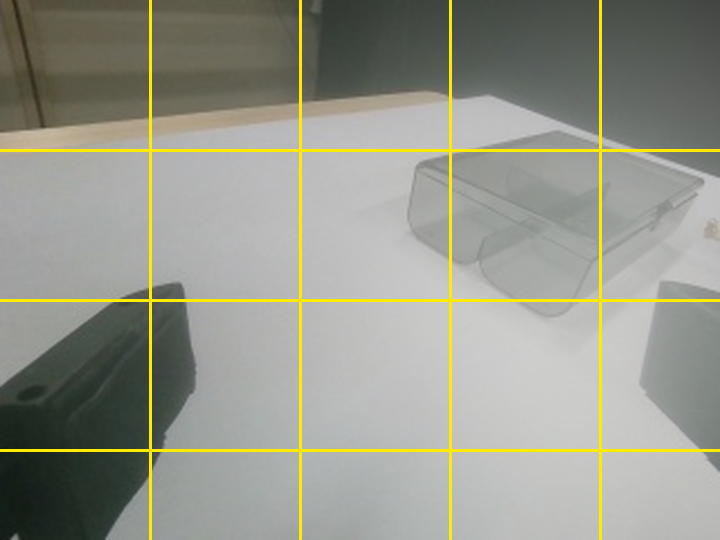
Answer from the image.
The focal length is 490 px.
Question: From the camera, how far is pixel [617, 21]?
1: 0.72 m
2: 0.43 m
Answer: 1

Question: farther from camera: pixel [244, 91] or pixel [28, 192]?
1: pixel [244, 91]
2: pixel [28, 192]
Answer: 1

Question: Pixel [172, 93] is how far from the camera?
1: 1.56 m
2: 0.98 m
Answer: 1

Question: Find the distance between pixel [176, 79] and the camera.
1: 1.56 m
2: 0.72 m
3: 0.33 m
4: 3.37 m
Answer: 1

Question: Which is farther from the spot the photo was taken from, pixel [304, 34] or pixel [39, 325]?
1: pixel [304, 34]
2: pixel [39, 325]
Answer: 1

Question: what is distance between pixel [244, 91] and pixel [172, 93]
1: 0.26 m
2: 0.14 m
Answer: 1

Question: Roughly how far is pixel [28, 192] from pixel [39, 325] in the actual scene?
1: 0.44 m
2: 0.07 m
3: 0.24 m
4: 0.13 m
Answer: 4

